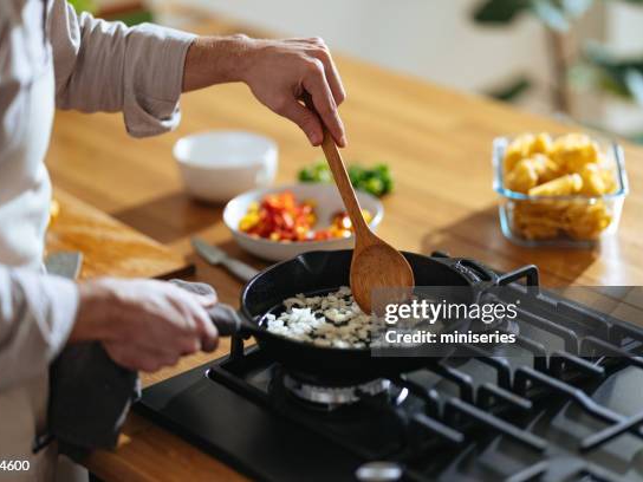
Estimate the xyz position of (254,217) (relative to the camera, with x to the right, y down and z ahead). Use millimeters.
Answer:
(-108, -37, 1733)

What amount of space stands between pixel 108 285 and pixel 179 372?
0.30 metres

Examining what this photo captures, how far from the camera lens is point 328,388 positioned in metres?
1.22

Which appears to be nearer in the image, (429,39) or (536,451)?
(536,451)

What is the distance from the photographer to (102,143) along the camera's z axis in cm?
222

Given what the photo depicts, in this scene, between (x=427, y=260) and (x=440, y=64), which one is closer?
(x=427, y=260)

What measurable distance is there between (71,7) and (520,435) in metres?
0.83

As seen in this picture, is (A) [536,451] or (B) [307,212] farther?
(B) [307,212]

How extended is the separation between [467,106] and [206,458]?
1.31 meters

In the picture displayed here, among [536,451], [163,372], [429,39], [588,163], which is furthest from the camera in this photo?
[429,39]

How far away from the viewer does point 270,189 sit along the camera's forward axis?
182 cm

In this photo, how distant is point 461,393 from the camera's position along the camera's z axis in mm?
1188

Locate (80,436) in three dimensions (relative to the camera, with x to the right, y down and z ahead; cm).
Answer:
(-27, 22, 120)

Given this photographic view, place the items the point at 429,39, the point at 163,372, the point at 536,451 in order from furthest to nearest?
the point at 429,39 → the point at 163,372 → the point at 536,451

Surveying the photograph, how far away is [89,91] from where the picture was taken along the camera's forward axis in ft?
5.01

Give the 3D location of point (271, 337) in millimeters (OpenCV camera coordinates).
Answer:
(-55, 106, 1177)

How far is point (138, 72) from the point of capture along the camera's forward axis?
1.51m

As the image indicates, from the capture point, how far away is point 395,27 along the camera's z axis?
13.4 feet

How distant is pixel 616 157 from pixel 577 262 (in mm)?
210

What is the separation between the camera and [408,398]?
49.1 inches

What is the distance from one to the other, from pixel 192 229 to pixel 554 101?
9.35ft

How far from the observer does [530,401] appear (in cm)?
121

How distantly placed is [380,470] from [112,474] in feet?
1.07
